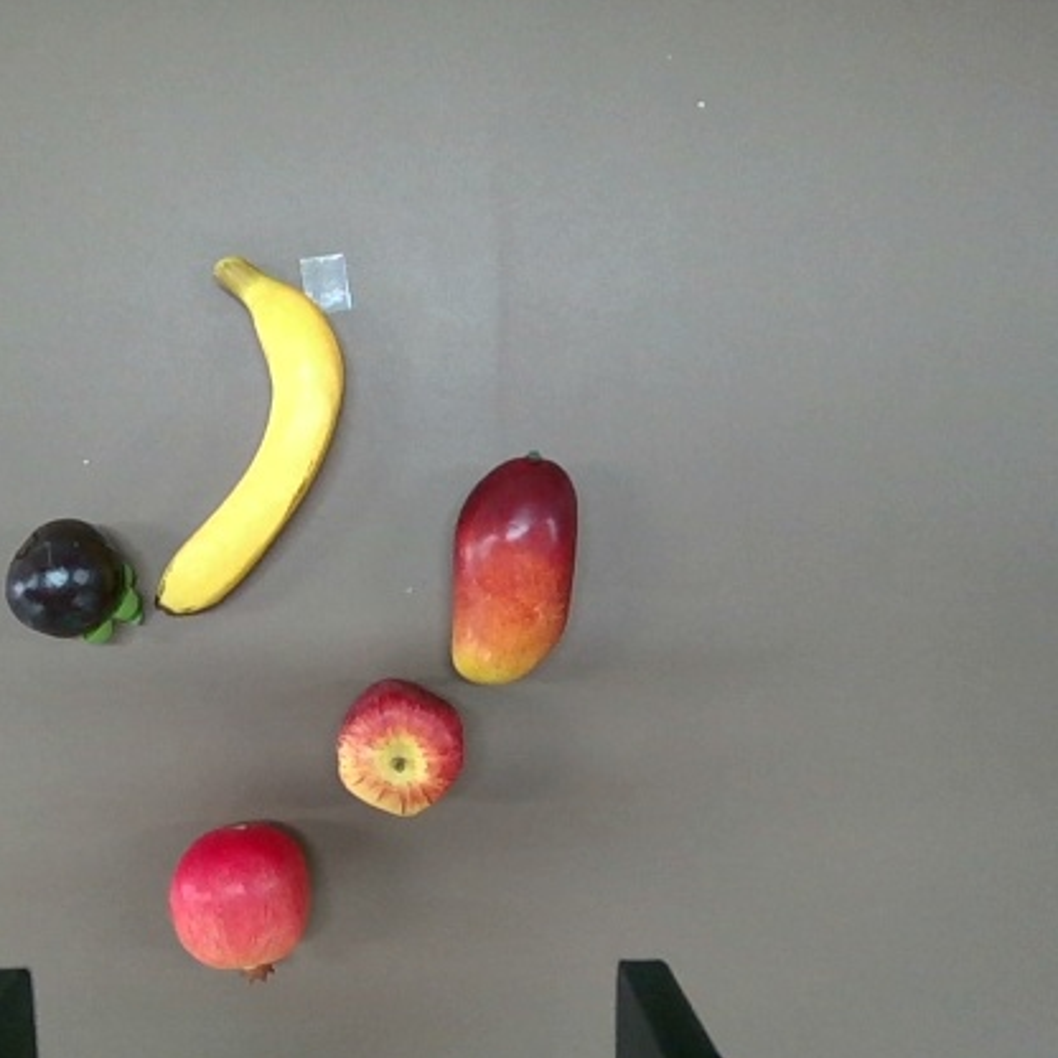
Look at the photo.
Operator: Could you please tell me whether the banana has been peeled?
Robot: No, the banana still has its peel on.
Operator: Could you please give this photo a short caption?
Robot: Assorted fruit on a grey surface
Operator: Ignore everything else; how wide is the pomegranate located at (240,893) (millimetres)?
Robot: about 77 millimetres
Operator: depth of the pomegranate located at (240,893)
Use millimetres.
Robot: about 522 millimetres
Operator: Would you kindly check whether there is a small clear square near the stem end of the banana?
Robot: Yes, a small, clear, shiny square lies beside the banana near its stem end.
